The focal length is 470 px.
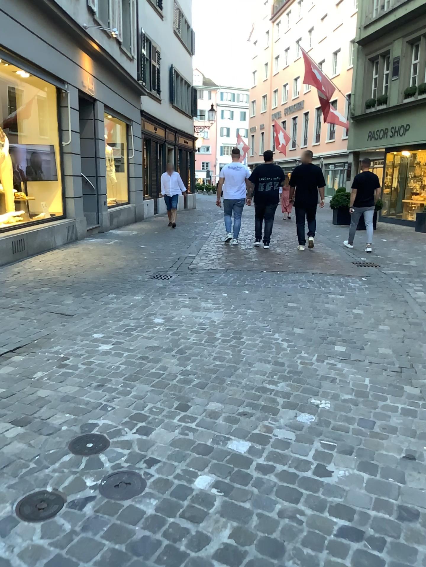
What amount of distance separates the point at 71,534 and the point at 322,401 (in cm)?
153

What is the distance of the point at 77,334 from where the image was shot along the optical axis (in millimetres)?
3715

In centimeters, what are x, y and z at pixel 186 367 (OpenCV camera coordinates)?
(-17, 59, 309)

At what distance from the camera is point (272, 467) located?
203 cm

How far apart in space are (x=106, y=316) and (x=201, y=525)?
2703 millimetres

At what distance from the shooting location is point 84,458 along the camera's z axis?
6.77ft

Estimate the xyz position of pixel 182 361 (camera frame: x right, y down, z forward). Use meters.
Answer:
(-0.20, 0.57, 3.20)

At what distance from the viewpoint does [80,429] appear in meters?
2.30

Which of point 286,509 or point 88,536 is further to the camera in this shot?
point 286,509

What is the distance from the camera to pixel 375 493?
6.19 feet

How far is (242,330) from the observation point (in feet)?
12.6

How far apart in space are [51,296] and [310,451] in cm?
347

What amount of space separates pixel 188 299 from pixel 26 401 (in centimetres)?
233

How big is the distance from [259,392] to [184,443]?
706 mm

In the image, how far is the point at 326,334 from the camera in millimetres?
3826

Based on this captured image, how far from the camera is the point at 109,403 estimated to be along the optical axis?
2570 millimetres

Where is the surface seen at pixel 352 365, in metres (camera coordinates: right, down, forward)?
(0.96, 0.60, 3.21)

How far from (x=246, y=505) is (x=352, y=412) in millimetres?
997

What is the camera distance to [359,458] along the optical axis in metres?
2.12
